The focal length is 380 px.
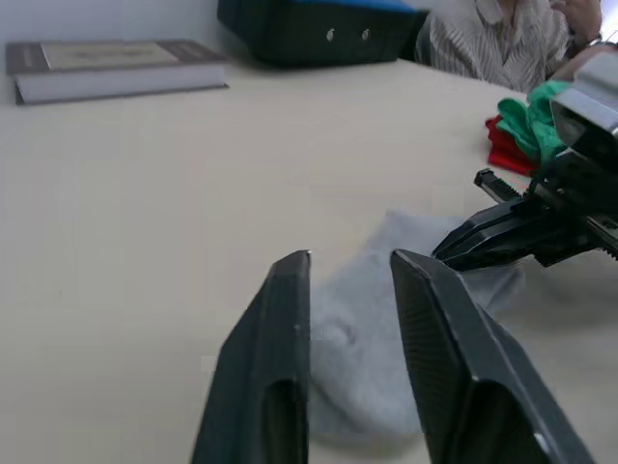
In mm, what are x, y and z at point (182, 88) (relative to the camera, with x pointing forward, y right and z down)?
(493, -165, -185)

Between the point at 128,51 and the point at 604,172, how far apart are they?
1.770 ft

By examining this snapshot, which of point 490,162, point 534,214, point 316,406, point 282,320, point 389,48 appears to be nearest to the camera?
point 282,320

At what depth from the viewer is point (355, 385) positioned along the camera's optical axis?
16.0 cm

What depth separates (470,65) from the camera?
909 mm

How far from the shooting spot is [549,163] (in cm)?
21.6

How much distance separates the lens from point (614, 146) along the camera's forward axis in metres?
0.184

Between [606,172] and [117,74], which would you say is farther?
[117,74]

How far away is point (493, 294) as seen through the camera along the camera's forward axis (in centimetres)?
22.9

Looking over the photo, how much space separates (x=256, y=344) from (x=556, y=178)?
0.709 feet

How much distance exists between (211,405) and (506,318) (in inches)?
8.14

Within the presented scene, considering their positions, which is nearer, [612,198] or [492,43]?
[612,198]

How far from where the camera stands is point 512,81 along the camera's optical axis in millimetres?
893

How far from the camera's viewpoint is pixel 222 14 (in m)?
0.619

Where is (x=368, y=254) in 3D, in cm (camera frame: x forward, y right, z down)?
(24.5, 3.8, 1.5)

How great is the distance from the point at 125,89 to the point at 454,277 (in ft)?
1.623

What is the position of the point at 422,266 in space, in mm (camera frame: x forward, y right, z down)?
(81, 24, 8)

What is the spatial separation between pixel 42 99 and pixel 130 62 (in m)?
0.108

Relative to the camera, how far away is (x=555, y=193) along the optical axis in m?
0.211

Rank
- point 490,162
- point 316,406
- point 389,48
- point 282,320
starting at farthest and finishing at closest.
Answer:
point 389,48
point 490,162
point 316,406
point 282,320

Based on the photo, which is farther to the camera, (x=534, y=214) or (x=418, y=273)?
(x=534, y=214)

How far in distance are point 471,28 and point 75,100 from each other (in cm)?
88.4

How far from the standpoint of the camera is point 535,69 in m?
0.908
